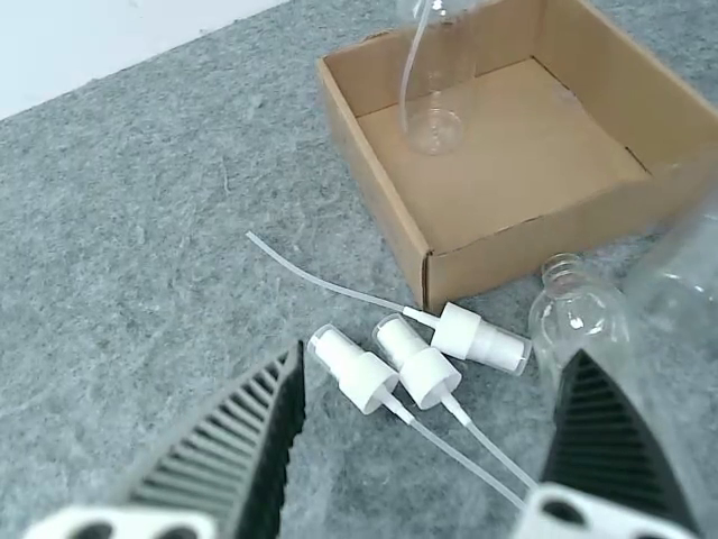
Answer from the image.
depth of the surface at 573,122 about 12.3 in
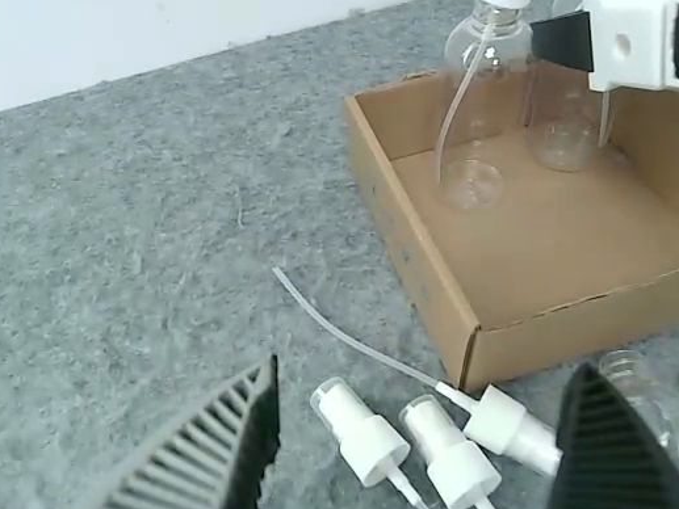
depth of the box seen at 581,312 about 9.6 in
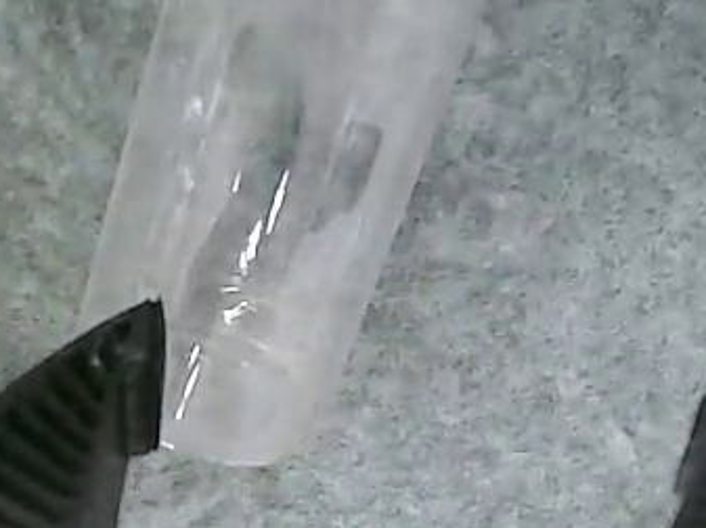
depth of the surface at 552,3 about 6.3 in
